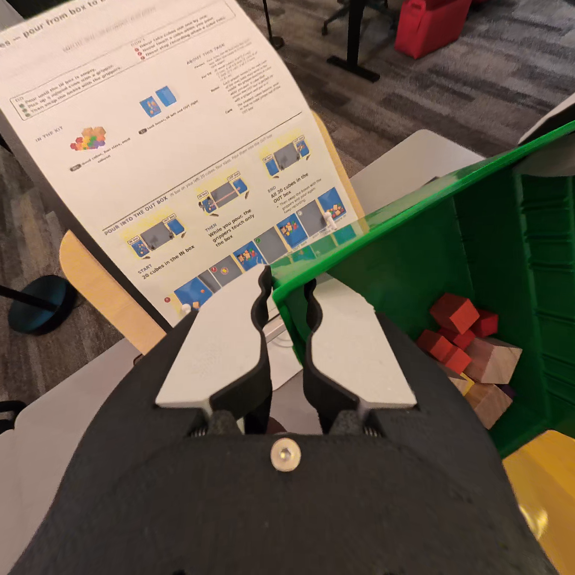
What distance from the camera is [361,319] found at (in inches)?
3.53

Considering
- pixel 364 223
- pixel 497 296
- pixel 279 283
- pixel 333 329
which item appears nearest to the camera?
pixel 333 329

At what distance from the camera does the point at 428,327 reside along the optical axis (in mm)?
247

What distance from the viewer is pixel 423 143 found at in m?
0.646

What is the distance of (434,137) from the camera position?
0.649 metres

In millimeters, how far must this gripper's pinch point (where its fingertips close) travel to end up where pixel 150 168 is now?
222

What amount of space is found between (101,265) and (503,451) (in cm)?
45.1

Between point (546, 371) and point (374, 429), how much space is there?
279mm

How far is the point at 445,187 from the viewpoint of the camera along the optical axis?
11.3cm

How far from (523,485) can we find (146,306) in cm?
56.8

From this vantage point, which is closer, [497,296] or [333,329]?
[333,329]

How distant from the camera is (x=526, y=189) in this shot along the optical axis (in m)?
0.176

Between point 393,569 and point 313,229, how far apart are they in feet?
1.016

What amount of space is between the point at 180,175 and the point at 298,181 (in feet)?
0.449

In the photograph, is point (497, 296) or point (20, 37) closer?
point (497, 296)

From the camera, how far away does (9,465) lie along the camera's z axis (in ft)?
1.583

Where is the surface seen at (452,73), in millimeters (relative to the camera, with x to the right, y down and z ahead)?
(1245, -1612, 1815)

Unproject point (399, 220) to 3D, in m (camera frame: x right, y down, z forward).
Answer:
(0.050, -0.030, 0.108)

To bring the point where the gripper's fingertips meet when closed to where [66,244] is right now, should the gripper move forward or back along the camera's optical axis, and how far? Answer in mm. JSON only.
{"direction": "forward", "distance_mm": 108}

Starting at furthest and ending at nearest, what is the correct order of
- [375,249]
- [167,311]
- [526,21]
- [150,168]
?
1. [526,21]
2. [167,311]
3. [150,168]
4. [375,249]

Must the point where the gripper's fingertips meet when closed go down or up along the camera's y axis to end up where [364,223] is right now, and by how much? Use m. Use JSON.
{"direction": "up", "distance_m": 0.028}

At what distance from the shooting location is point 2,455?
494mm

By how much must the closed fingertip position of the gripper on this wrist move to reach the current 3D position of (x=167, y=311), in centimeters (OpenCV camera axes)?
(-14.5, 3.9, 14.7)

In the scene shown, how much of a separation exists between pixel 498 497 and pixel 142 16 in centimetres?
46.1

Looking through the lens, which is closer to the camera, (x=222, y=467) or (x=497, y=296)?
(x=222, y=467)

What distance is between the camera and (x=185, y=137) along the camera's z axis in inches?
10.41

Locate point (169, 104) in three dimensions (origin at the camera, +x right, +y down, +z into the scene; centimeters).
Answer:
(-12.9, -19.9, 26.3)
